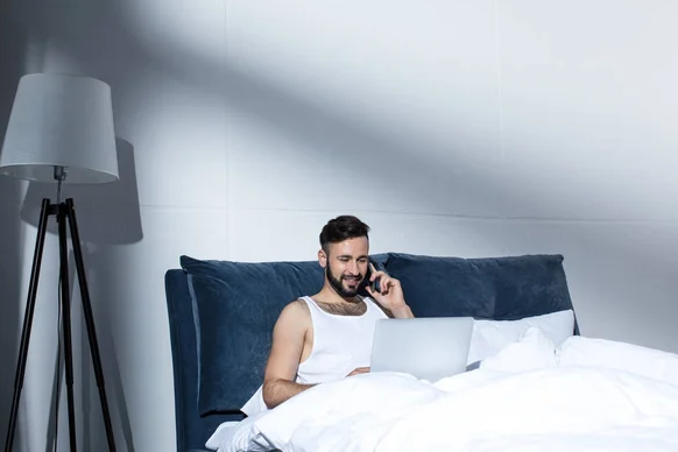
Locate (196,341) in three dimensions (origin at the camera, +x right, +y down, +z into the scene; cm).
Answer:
(-50, 41, 300)

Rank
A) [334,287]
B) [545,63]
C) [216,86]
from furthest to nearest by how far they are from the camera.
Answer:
[545,63], [216,86], [334,287]

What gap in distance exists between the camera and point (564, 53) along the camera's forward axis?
4626 millimetres

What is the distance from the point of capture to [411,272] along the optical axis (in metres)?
3.56

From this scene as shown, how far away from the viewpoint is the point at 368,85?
13.4 feet

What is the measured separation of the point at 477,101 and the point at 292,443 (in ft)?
8.51

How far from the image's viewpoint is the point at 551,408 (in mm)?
1983

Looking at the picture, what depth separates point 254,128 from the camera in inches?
149

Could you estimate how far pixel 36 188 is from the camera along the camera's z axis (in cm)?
342

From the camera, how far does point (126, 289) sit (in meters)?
3.51

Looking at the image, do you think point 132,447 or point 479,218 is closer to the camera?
point 132,447

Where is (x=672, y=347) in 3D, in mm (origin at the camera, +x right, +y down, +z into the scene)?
(1863, 680, 4765)

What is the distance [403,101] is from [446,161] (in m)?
0.37

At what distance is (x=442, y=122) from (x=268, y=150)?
962mm

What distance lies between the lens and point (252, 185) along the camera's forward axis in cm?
376

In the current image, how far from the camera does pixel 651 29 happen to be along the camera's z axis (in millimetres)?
4857

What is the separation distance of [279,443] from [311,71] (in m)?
2.12

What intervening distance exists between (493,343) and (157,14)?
197 centimetres

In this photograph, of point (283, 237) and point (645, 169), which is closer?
point (283, 237)

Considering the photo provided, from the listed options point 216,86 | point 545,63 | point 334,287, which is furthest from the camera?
point 545,63

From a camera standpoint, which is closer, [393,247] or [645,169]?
[393,247]

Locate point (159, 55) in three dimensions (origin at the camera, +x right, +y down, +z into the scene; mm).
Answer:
(-770, -730, 3651)

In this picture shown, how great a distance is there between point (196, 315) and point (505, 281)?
1.42 m
